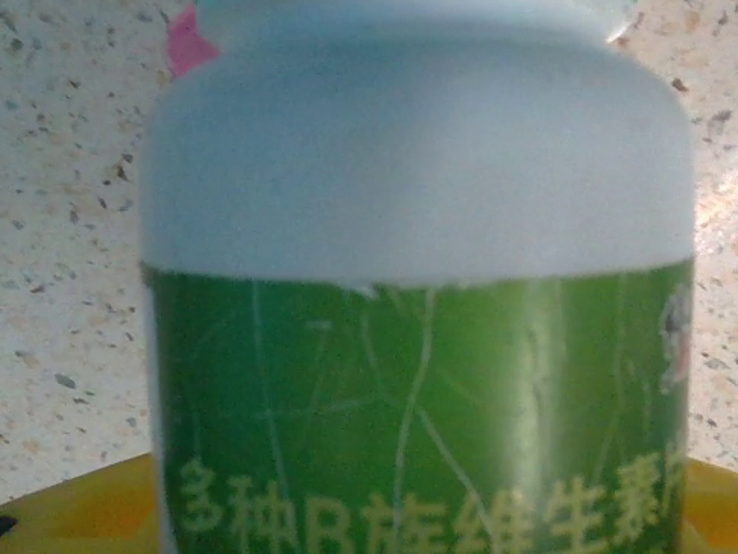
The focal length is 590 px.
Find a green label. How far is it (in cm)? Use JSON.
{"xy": [412, 448], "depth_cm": 4.4}
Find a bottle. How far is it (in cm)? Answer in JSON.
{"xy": [416, 192], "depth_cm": 4.3}
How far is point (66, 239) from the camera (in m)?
0.138
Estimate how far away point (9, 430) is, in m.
0.160
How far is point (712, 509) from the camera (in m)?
0.066
